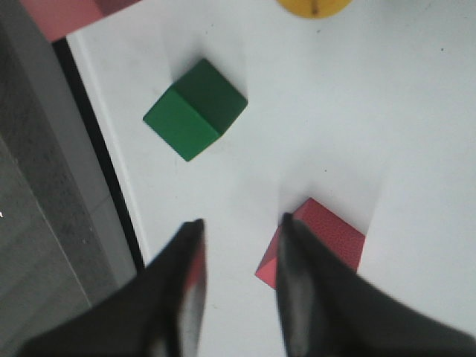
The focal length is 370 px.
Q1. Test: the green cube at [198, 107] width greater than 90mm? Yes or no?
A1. No

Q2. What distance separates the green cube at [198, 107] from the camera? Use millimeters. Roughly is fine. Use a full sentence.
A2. Measured from the camera, the green cube at [198, 107] is 243mm away.

